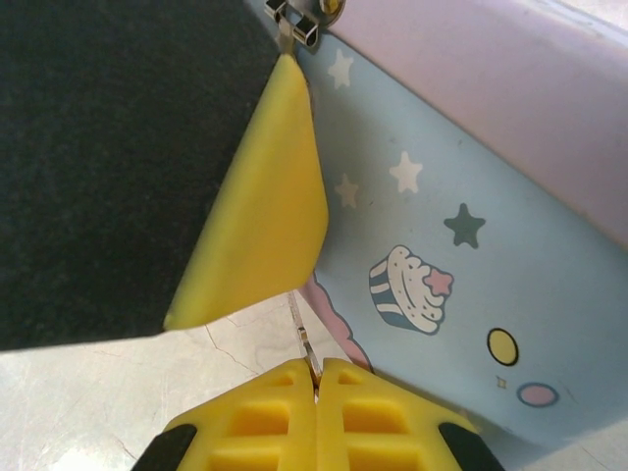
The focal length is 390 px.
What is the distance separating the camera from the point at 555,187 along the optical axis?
5.2cm

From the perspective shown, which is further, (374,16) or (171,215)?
(374,16)

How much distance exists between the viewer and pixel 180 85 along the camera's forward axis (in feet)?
0.12

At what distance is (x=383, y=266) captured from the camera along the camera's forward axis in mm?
77

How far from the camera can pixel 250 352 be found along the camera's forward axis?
159 millimetres

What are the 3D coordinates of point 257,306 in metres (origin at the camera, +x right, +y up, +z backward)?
(-0.023, -0.030, -0.169)

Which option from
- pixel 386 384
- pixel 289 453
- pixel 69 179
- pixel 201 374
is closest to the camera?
pixel 69 179

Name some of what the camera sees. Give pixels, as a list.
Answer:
- thin key (301, 335)

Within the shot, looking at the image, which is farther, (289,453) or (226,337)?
(226,337)

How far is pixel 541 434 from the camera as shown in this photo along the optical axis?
6.2 centimetres

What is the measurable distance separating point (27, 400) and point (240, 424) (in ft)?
0.46

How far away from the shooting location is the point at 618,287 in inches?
1.92

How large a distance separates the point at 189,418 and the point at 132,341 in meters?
0.12

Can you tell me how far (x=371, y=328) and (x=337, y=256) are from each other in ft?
0.06

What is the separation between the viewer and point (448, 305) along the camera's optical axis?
0.07m

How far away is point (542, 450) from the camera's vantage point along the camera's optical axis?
0.07 m

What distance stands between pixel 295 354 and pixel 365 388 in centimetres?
8.4

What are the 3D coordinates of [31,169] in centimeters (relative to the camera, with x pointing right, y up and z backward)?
(-2.3, 0.6, -3.2)
